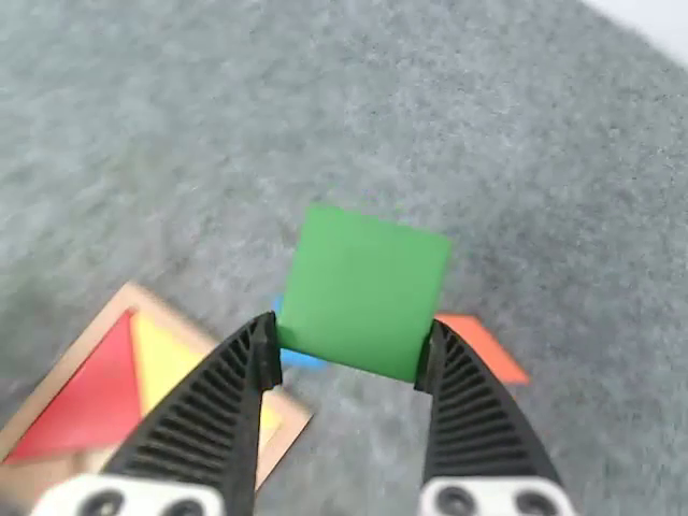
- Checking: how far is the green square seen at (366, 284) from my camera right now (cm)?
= 11.7
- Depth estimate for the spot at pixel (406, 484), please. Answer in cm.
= 27.0
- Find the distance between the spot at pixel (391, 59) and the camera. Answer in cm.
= 29.5
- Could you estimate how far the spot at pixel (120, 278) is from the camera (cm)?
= 26.6
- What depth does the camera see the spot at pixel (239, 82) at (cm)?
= 28.8
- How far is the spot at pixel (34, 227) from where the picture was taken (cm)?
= 26.5
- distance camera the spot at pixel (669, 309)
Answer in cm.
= 29.4
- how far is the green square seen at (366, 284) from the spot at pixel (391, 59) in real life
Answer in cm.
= 22.0
